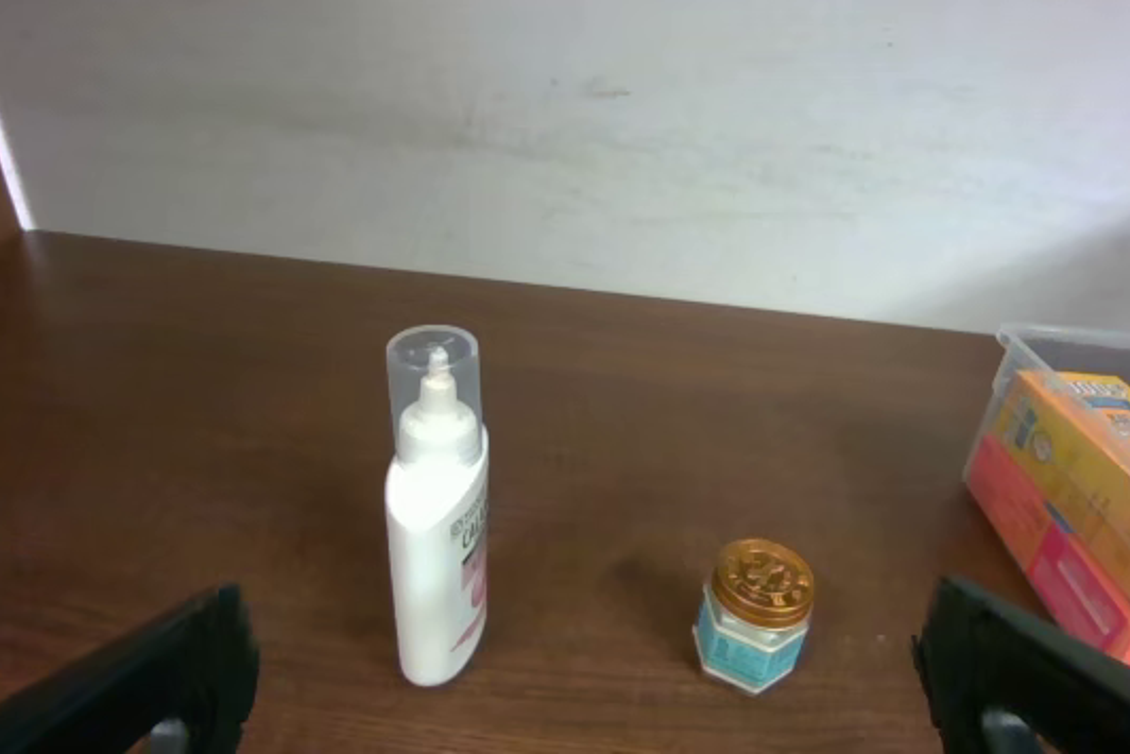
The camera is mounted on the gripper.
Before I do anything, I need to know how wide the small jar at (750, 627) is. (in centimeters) 4.0 centimeters
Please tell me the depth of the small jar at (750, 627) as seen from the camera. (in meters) 0.266 meters
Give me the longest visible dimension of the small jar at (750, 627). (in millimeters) 58 millimeters
